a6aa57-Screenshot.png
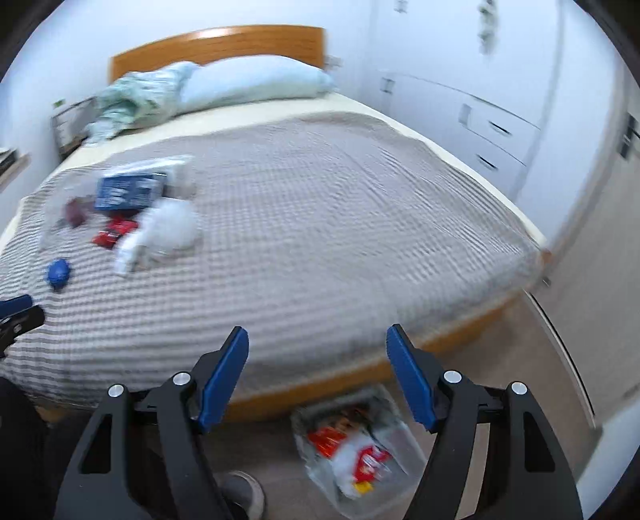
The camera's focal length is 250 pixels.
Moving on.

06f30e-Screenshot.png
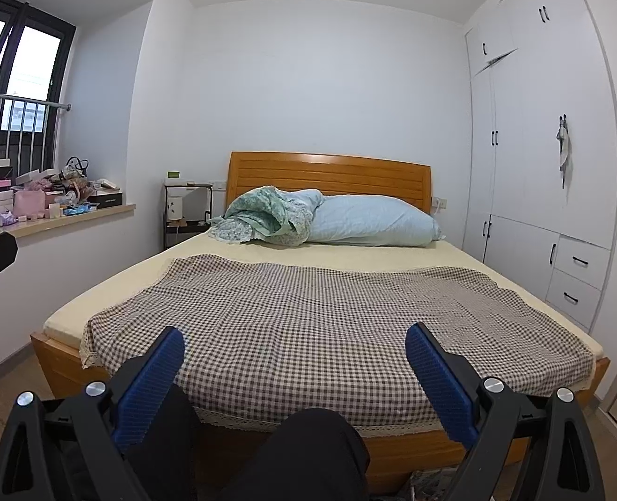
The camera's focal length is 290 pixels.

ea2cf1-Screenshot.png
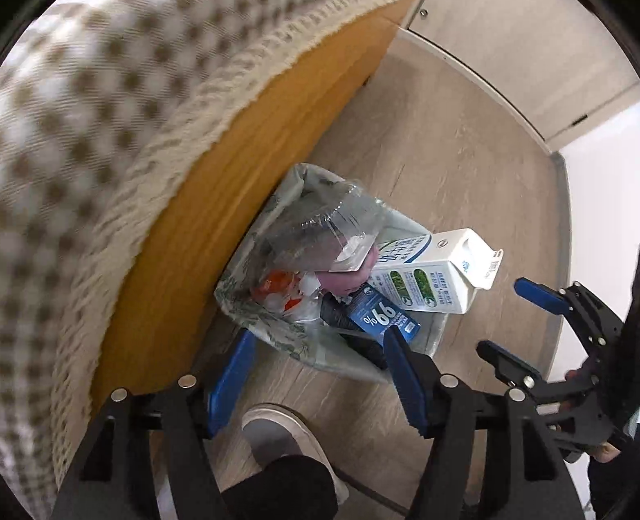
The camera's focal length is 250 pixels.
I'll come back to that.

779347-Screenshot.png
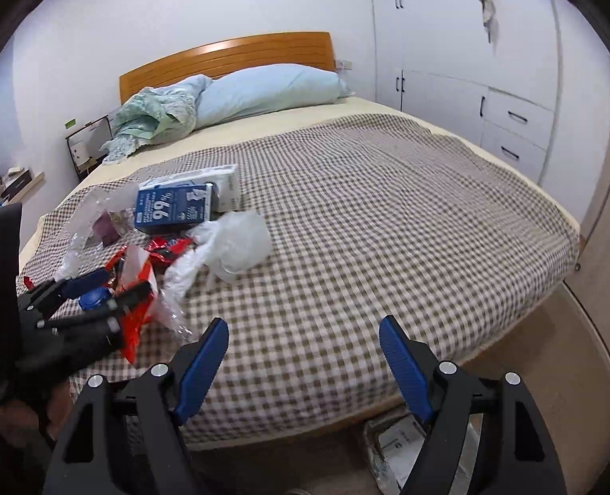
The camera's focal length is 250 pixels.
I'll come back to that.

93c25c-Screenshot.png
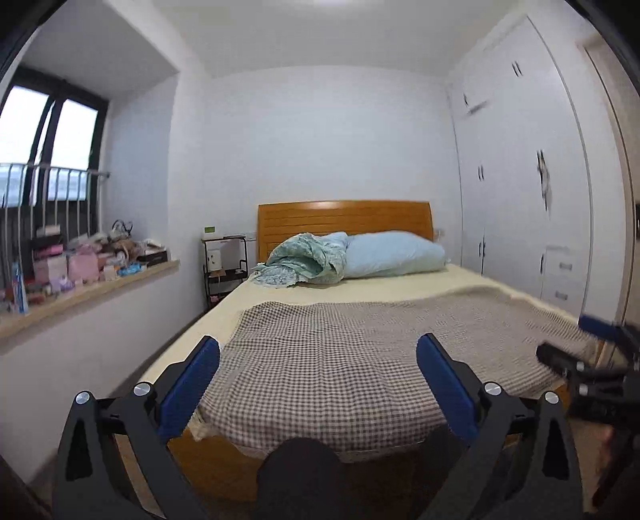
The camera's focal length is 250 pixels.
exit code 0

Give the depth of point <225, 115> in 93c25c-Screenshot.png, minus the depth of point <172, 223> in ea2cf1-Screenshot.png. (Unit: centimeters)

191.3

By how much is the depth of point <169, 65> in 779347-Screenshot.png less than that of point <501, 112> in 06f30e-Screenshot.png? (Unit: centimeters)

35.9

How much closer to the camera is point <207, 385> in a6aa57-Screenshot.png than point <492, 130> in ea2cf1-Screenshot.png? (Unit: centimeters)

58.8

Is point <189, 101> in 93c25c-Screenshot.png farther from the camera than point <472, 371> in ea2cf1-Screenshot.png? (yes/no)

Yes.

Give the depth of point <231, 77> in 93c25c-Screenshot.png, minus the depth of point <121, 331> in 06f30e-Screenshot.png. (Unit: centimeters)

144.3

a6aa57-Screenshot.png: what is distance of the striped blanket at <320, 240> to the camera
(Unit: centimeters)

32.8

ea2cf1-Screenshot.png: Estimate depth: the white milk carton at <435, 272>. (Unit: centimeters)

23.4

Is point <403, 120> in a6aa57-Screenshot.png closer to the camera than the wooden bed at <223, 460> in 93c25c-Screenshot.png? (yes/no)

No.

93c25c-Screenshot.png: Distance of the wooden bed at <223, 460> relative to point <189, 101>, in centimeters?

242.3

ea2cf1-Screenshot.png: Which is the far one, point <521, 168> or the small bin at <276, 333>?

point <521, 168>

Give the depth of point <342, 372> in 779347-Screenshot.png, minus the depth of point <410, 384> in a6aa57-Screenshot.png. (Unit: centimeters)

11.2

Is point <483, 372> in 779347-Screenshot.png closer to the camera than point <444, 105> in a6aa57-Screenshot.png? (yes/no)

Yes.

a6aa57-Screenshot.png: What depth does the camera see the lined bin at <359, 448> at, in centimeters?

44.6

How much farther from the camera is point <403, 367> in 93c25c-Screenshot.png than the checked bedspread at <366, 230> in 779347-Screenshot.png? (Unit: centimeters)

22.8

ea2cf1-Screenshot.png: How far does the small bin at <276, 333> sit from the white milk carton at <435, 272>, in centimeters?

19.3

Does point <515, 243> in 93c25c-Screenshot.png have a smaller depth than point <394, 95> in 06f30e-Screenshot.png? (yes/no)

Yes.

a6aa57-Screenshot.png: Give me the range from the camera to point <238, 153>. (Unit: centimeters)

53.6

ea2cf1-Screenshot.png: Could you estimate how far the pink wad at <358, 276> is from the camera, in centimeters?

28.8

